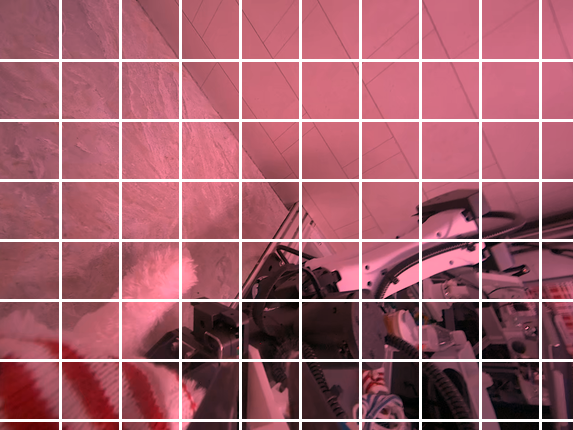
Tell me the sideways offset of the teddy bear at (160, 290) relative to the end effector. Probably 0.076 m left.
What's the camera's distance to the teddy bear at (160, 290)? 0.186 m, roughly.
